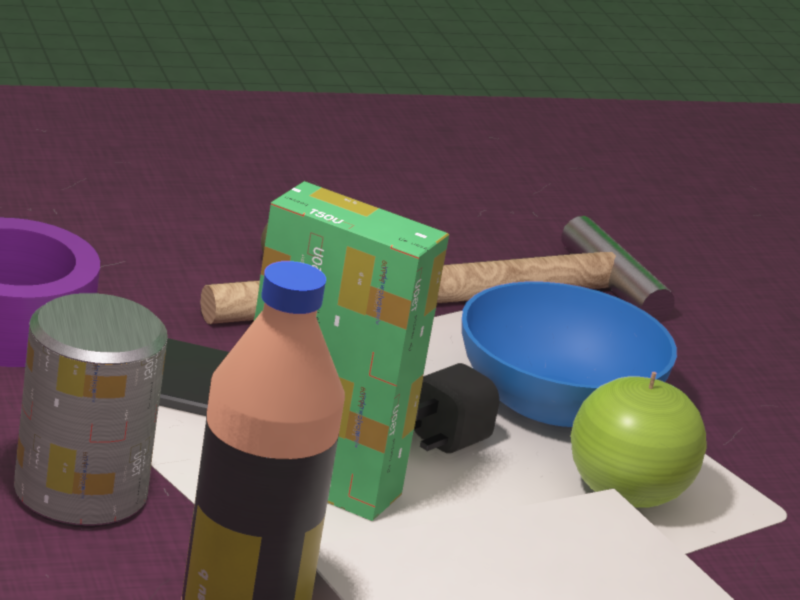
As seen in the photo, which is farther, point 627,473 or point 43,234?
point 43,234

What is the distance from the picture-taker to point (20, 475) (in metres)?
1.365

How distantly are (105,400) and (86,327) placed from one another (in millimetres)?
42

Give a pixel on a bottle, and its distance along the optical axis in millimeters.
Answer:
(267, 451), 1216 millimeters

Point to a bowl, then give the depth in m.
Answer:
(560, 345), 1.606 m

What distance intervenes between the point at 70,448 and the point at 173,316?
0.883 ft

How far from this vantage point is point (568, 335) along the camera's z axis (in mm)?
1608

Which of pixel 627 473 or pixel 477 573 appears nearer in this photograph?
pixel 477 573

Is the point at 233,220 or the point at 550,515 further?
the point at 233,220

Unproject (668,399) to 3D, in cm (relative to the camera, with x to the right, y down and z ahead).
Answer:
(15.5, 5.8, 144.3)

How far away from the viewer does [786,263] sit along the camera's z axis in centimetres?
180.8

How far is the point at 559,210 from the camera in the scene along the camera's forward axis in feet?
6.001

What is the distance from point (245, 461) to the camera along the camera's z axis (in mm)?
1220

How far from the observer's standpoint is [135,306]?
53.67 inches

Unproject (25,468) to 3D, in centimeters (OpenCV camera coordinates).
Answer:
(-20.4, 9.2, 135.8)

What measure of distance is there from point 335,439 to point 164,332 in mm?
153

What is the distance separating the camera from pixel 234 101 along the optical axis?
191.5 centimetres

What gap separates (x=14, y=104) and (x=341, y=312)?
0.561 meters

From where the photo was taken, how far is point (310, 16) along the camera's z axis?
4127 mm
